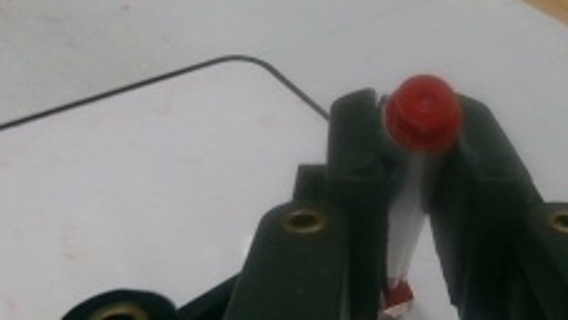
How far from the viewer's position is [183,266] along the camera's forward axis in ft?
0.60

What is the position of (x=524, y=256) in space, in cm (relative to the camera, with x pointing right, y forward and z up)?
(3.2, 7.0, -1.3)

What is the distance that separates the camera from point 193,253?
187 millimetres

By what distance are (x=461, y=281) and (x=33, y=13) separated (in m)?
0.28

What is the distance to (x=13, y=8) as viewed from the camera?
0.965 feet

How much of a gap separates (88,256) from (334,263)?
137 mm

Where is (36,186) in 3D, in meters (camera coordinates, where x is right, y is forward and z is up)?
(-0.086, 0.205, -0.009)

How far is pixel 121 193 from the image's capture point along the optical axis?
0.20 m

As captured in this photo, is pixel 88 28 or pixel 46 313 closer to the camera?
pixel 46 313

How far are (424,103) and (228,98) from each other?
170mm

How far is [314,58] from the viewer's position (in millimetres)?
283

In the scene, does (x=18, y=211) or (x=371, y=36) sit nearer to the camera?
(x=18, y=211)

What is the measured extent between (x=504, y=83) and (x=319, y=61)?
0.333ft

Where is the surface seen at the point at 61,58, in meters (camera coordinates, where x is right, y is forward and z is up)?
(-0.103, 0.267, 0.048)

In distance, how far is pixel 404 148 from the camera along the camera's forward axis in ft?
0.30

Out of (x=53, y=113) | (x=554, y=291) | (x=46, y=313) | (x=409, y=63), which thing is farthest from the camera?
(x=409, y=63)

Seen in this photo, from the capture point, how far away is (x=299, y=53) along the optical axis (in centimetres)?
28.5

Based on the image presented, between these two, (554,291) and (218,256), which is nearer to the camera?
(554,291)

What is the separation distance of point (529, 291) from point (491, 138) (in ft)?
0.09

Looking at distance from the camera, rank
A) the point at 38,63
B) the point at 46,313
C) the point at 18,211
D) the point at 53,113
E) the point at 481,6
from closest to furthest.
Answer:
the point at 46,313 < the point at 18,211 < the point at 53,113 < the point at 38,63 < the point at 481,6

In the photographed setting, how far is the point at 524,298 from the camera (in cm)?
7.2

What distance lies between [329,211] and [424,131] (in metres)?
0.02

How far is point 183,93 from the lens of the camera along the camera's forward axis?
0.25 m
